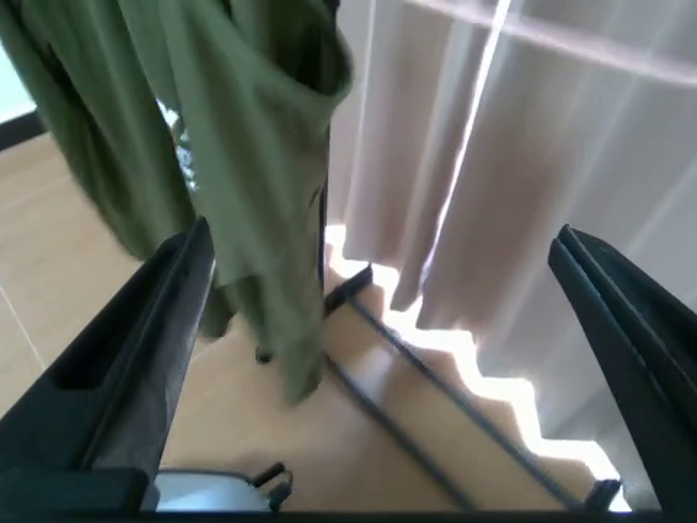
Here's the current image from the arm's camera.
the point at (461, 50)/the point at (478, 414) closer to camera:
the point at (461, 50)
the point at (7, 90) depth estimate:
1.518 m
the point at (254, 363) depth estimate:
1.119 m
sensor-to-point at (9, 395) distance:
1.115 m
the point at (359, 336)/the point at (540, 337) closer to camera:
the point at (540, 337)
Euclidean the point at (254, 363)–the point at (7, 90):
1.244 m
line length the point at (540, 337) to the point at (359, 336):
0.418 m
dist the point at (478, 414) to the point at (461, 50):
0.745 m
